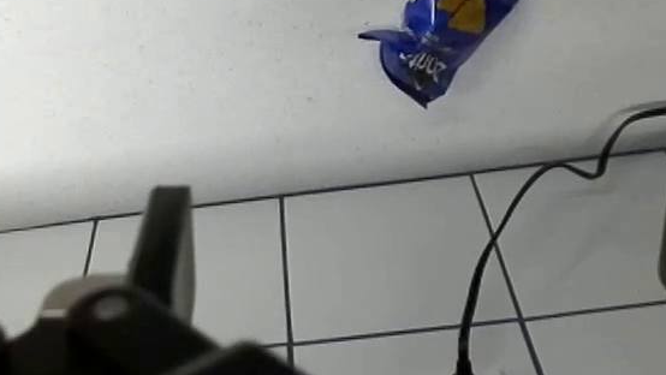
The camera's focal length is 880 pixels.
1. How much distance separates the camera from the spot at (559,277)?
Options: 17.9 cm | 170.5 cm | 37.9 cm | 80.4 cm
80.4 cm
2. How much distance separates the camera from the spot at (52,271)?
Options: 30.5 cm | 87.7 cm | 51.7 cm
87.7 cm
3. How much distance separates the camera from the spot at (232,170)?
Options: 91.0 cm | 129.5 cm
91.0 cm
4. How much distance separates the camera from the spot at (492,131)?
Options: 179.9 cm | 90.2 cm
90.2 cm
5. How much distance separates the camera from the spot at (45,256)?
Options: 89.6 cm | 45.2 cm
89.6 cm
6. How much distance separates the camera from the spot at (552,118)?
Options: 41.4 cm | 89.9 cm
89.9 cm
